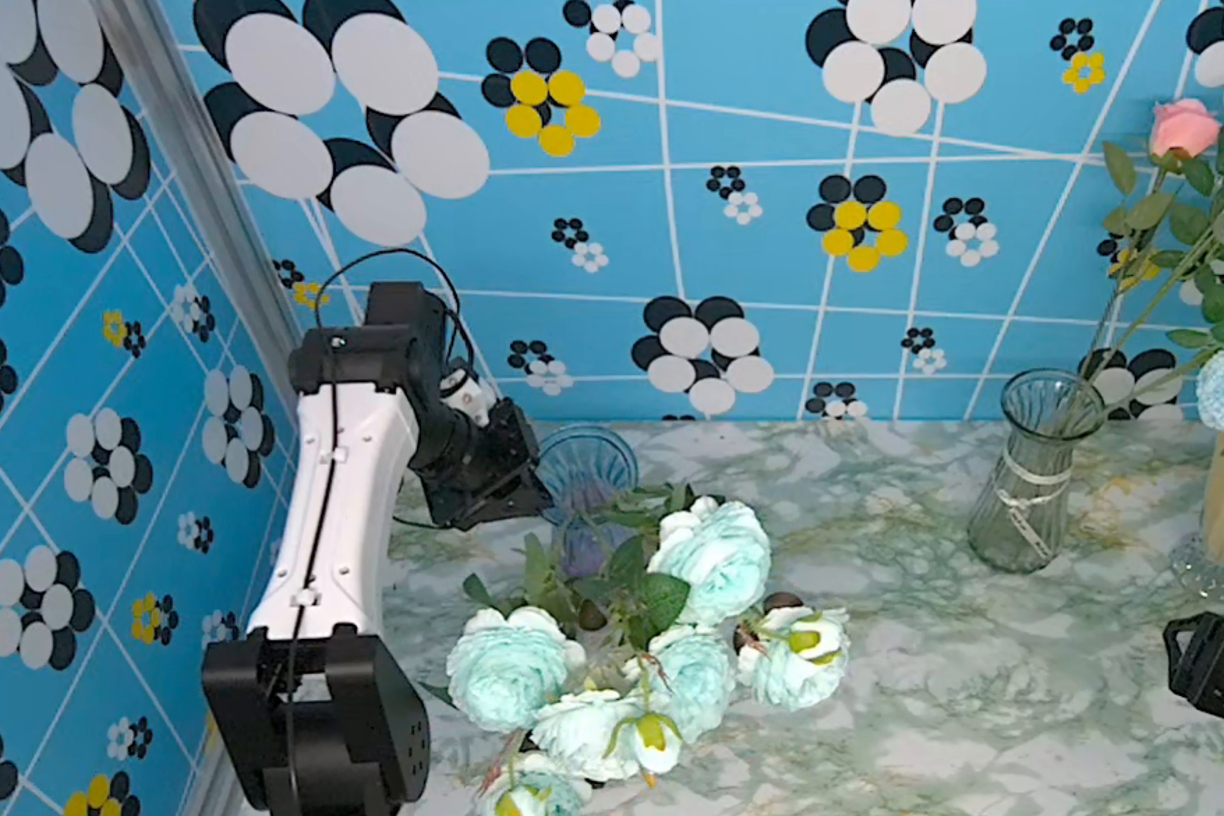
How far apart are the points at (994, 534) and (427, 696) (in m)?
0.608
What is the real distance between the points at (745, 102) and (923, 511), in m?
0.476
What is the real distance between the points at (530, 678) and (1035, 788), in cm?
54.6
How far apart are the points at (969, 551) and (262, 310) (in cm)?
80.2
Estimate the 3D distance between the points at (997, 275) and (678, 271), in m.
0.342
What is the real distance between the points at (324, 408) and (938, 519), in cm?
71.1
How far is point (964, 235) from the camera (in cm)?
106.1
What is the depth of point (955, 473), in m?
1.213
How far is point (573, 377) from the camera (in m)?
1.209
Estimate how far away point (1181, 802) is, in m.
0.942
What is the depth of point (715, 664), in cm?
61.4
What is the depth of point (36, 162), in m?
0.768
